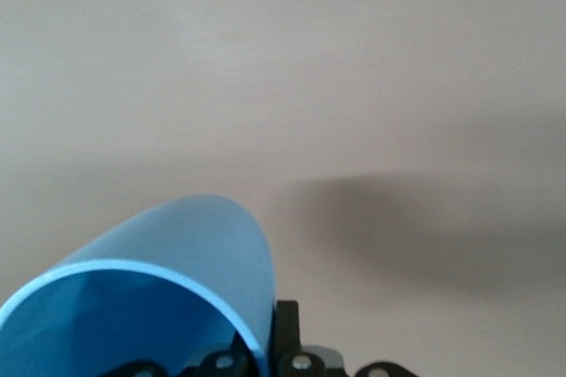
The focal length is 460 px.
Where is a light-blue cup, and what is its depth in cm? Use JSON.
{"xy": [160, 290], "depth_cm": 21.3}
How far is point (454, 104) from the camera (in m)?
0.274
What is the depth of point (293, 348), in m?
0.126
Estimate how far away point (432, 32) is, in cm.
26.9
